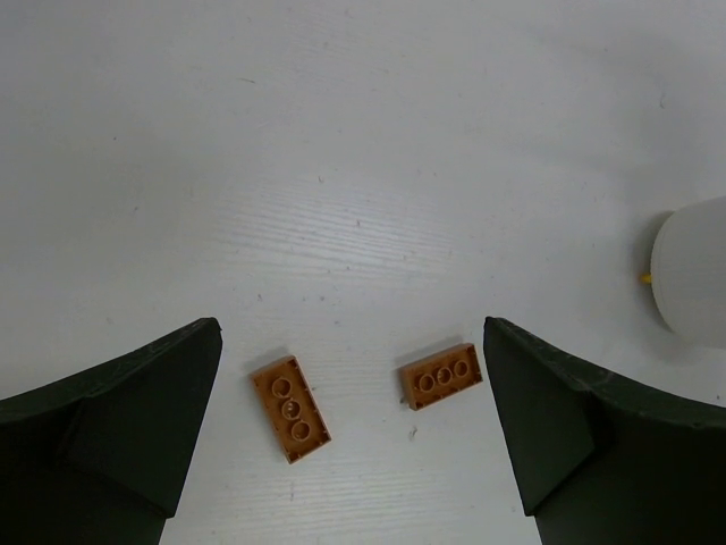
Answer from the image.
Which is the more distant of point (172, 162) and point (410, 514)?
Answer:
Point (410, 514)
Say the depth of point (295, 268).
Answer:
30.7 centimeters
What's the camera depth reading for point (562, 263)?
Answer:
40.3 centimeters
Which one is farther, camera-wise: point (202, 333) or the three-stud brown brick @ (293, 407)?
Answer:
The three-stud brown brick @ (293, 407)
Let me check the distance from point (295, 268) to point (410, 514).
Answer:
20.3 centimeters
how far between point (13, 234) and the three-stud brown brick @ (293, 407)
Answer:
19.2 centimeters
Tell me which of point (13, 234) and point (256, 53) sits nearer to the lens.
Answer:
Point (13, 234)
